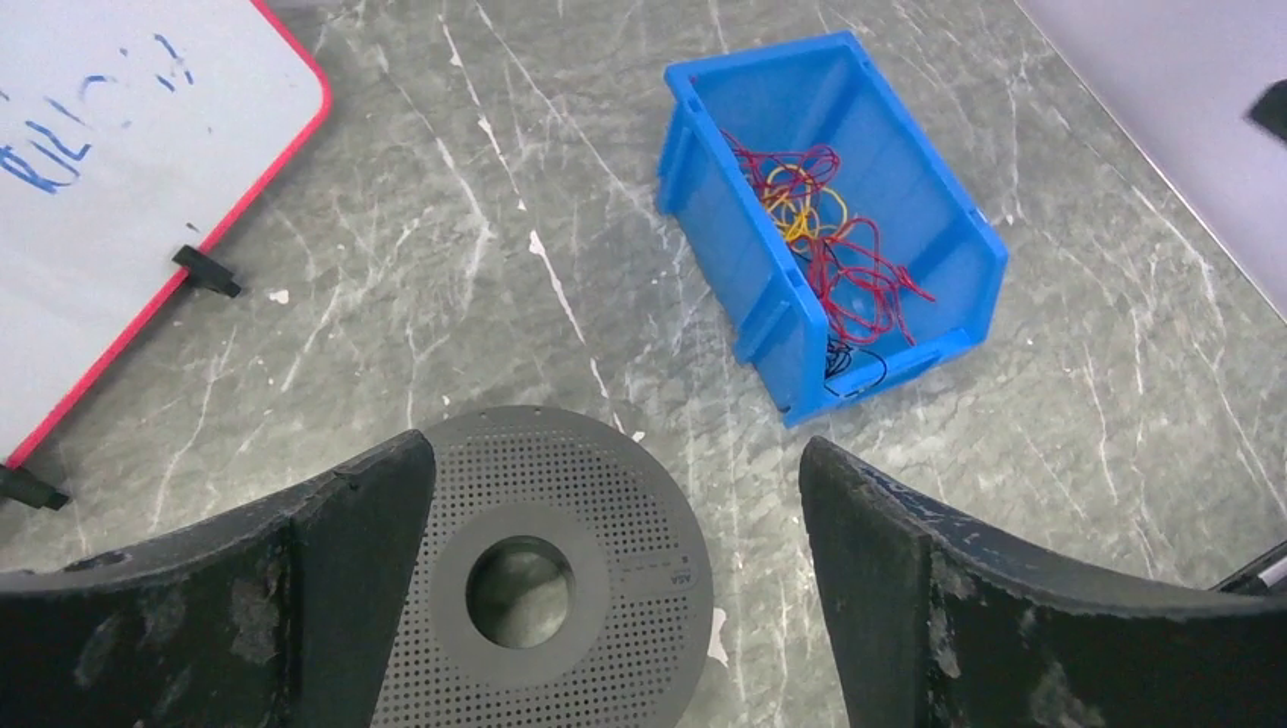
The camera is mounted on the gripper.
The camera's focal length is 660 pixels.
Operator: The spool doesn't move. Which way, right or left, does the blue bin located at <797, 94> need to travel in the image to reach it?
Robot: Left.
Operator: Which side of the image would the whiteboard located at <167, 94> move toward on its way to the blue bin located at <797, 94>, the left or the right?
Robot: Right.
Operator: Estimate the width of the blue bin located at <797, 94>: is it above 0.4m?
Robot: No.
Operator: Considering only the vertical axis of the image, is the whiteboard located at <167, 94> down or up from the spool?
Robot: Up.
